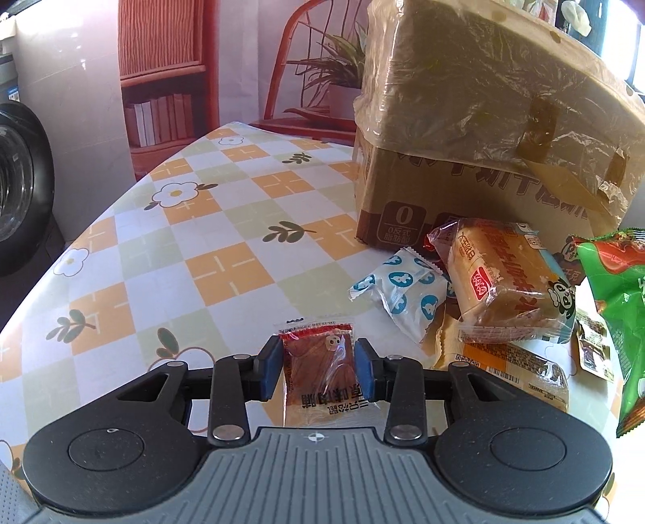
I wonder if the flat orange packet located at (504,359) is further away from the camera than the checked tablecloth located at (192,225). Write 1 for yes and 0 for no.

0

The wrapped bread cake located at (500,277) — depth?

155 millimetres

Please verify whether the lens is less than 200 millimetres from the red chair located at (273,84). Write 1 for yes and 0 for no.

0

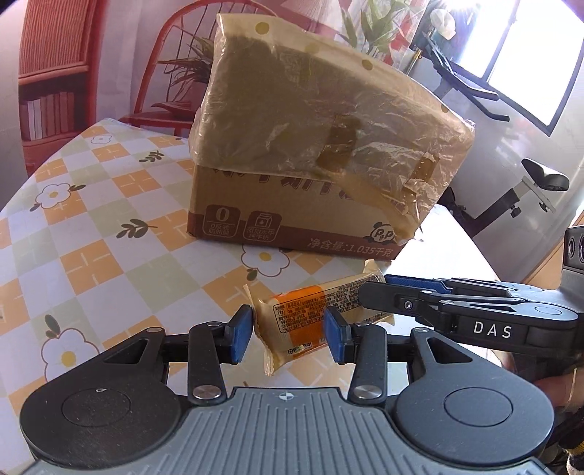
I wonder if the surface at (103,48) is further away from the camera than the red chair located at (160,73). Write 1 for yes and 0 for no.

0

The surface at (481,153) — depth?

1087 millimetres

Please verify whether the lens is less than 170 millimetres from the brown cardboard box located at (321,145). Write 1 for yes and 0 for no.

0

